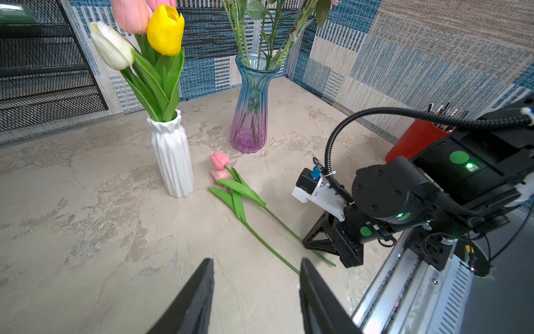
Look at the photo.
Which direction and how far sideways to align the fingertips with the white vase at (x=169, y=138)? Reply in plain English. Just about 14.5 centimetres to the left.
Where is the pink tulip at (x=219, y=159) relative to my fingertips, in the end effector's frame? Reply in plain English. In the tool frame, the offset from the fingertips to the pink tulip at (x=219, y=159) is 8.7 centimetres to the left, 9.8 centimetres down and 31.8 centimetres forward.
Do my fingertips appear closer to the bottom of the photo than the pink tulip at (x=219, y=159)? Yes.
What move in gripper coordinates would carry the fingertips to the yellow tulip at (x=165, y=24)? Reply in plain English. In the tool frame, the offset from the fingertips to the yellow tulip at (x=165, y=24) is 8.7 centimetres to the left, 11.7 centimetres up and 15.0 centimetres forward.
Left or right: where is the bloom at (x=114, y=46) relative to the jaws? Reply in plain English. Should be left.
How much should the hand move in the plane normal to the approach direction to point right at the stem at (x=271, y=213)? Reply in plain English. The in-plane displacement from the gripper axis to the stem at (x=271, y=213) amounts to 2.9 centimetres to the right and 19.1 centimetres down.
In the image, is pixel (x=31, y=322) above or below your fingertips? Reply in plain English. Pixel (x=31, y=322) appears below the fingertips in the image.
